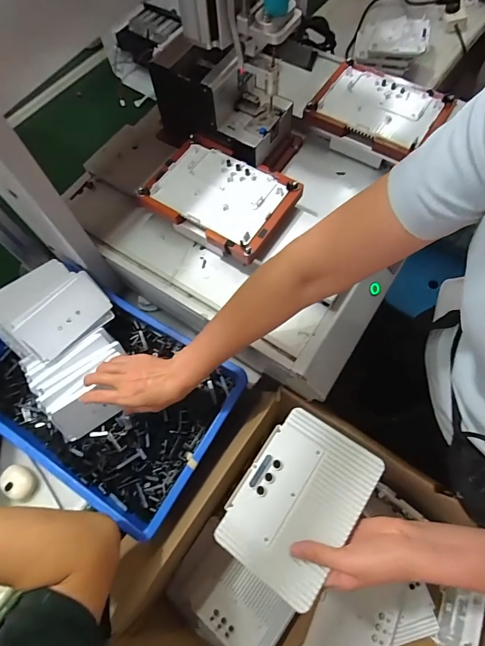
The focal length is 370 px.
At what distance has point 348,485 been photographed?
0.443 metres

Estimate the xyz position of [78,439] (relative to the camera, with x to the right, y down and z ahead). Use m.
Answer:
(-0.269, 0.190, 0.602)

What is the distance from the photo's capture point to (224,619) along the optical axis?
0.680 m

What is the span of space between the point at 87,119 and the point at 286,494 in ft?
3.293

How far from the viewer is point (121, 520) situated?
1.756ft

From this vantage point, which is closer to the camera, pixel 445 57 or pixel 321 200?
pixel 321 200

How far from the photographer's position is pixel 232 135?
60.6 centimetres

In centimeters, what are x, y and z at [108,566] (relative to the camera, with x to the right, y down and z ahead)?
(-15.3, 27.7, 42.0)

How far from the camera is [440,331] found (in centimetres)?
50.2

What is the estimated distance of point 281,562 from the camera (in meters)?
0.424

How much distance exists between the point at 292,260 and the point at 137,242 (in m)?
0.344

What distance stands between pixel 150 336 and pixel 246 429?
0.239 meters

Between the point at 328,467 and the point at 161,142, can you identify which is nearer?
the point at 328,467

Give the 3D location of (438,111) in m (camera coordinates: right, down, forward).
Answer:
(0.327, -0.353, 0.614)

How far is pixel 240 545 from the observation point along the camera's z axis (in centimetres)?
43.4

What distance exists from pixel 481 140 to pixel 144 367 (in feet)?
1.474

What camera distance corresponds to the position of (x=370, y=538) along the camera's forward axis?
393mm

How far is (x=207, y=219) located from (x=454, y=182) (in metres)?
0.362

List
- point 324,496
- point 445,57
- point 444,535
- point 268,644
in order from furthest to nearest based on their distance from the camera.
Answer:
1. point 445,57
2. point 268,644
3. point 324,496
4. point 444,535

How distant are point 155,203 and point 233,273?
0.164 meters

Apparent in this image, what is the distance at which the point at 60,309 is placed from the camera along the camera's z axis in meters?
0.593

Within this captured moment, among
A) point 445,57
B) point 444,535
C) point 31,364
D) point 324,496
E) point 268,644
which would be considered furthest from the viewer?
point 445,57
